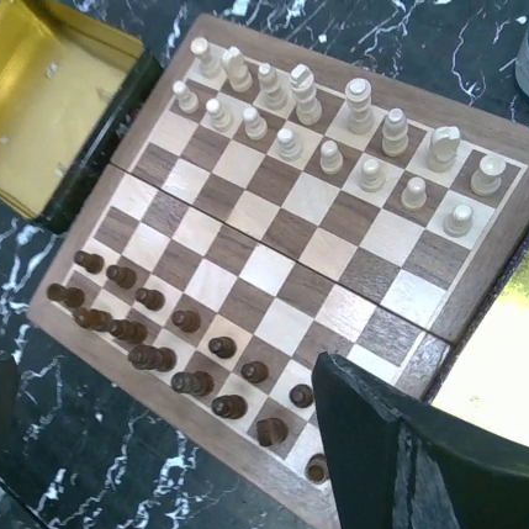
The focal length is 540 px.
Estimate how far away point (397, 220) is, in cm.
35.0
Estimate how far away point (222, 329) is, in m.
0.379
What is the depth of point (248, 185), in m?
0.390
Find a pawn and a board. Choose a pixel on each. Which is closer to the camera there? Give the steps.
Pawn: pixel (186, 98), depth ~ 40.2 cm
Board: pixel (313, 270), depth ~ 36.4 cm
Compare the depths: 36.4 < 40.2
Closer to the camera: board
